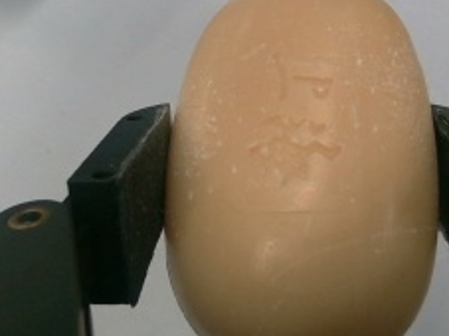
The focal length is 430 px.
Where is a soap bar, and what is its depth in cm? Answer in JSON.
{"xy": [301, 224], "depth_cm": 7.8}
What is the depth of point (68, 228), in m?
0.070
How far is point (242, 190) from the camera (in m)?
0.082
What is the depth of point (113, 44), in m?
0.205
